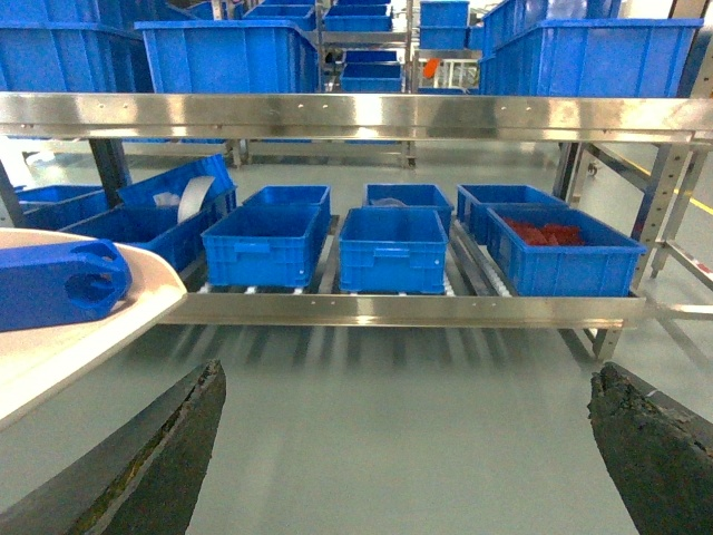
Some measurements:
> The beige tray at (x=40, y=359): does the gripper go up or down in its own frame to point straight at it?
down
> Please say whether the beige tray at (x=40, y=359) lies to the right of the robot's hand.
no
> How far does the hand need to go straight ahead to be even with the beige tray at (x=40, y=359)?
11.8 cm
